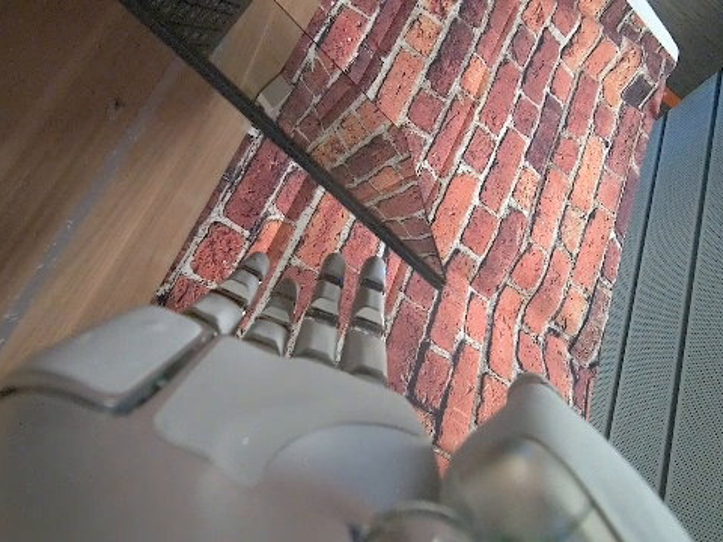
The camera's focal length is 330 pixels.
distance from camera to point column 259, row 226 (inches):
21.7
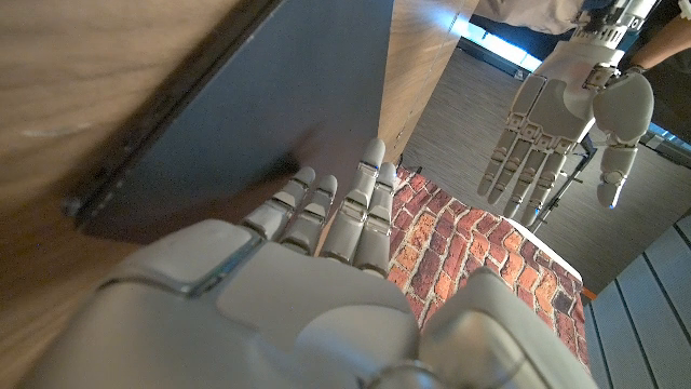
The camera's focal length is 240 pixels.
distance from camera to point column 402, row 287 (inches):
28.3
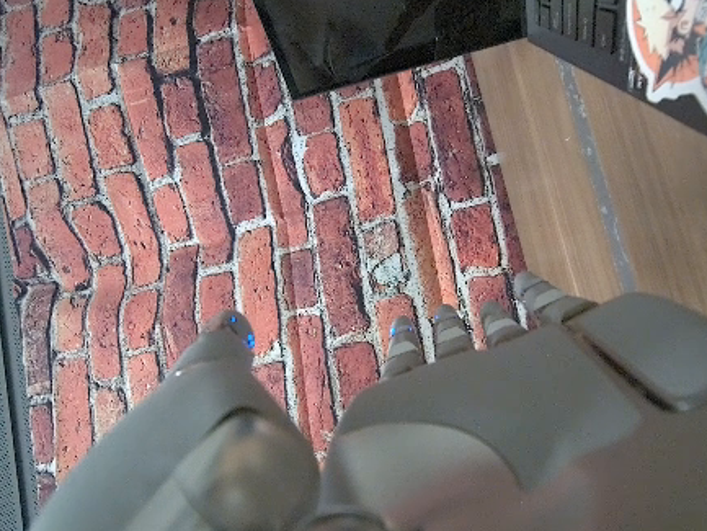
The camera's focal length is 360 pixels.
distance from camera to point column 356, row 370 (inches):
20.9
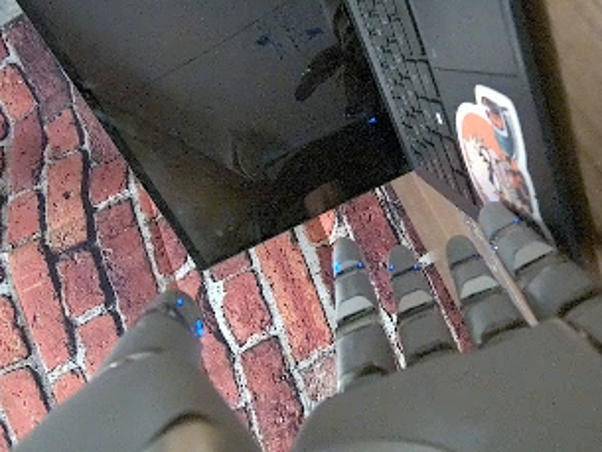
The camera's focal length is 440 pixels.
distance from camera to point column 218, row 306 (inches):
25.4
